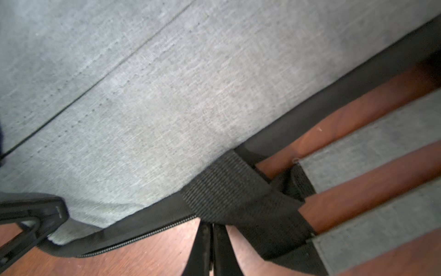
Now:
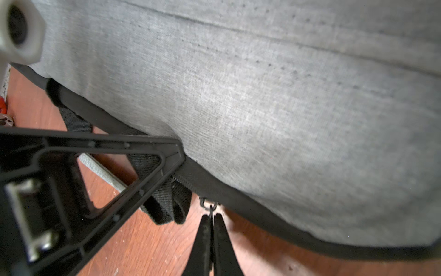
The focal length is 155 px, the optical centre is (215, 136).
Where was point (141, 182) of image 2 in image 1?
moved
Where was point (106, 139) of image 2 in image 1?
moved
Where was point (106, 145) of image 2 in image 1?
moved
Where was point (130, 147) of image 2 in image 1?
moved
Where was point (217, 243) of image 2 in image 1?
on the gripper
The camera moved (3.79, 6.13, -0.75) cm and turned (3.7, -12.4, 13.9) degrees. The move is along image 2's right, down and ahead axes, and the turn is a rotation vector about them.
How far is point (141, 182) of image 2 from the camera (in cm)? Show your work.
Match in image 1: it moved, so can't triangulate
Depth by eye ≈ 8.3 cm
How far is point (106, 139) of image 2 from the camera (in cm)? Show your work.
Match in image 1: it moved, so can't triangulate
Depth by eye ≈ 7.7 cm
